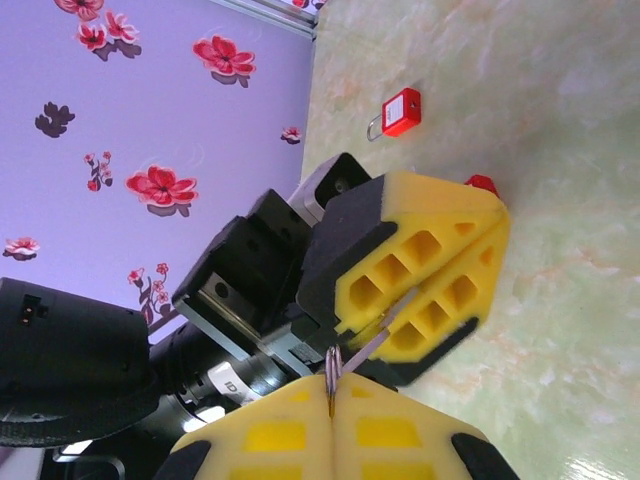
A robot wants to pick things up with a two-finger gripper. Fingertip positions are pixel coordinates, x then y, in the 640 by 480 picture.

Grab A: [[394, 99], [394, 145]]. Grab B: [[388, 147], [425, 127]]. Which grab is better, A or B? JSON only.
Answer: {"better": "A", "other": "slips"}

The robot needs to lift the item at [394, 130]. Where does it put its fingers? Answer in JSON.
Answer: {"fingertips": [[403, 83], [404, 149]]}

